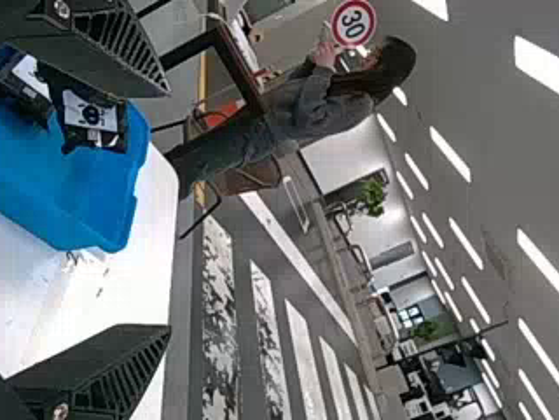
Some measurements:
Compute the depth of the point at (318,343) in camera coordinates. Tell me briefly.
Roughly 14.4 feet from the viewpoint.
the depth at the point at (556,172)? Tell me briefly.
Close to 10.2 feet.
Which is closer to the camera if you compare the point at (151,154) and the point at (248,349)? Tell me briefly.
Going with the point at (151,154).
